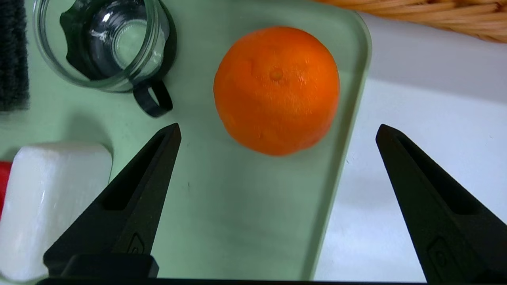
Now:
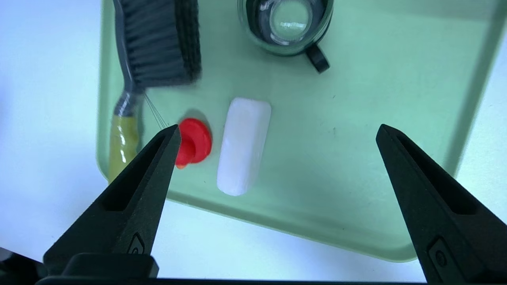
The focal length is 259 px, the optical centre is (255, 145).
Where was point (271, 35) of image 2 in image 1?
[115, 65]
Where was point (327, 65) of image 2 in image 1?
[169, 107]
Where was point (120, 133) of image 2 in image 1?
out of view
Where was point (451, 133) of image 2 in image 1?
[317, 195]
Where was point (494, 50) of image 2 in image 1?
[356, 104]
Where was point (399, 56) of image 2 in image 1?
hidden
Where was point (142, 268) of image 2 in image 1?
on the gripper
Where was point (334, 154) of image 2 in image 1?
[188, 214]
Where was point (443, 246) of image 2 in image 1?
on the gripper
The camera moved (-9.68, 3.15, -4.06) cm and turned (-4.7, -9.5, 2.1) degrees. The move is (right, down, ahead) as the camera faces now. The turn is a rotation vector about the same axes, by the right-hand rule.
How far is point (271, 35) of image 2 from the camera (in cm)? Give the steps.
In image 1: (115, 65)
Lens distortion: small
With the camera's turn undone = (115, 65) rotated by (4.7, 9.5, -2.1) degrees = (160, 52)
Parallax in x = 160 - 271 = -111 px
Pixels from centre = 160 - 255 = -95 px
Depth = (focal length · move right - pixels from centre · move ahead) / parallax = (259 · (-9.68) - (-95) · (-4.06)) / (-111) = (-2507.12 - 385.7) / (-111) = -2892.82 / (-111) = 26.1 cm
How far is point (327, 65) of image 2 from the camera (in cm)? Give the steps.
In image 1: (169, 107)
Lens distortion: small
With the camera's turn undone = (169, 107) rotated by (4.7, 9.5, -2.1) degrees = (212, 89)
Parallax in x = 212 - 327 = -115 px
Pixels from centre = 212 - 255 = -43 px
Depth = (focal length · move right - pixels from centre · move ahead) / parallax = (259 · (-9.68) - (-43) · (-4.06)) / (-115) = (-2507.12 - 174.58) / (-115) = -2681.7 / (-115) = 23.3 cm
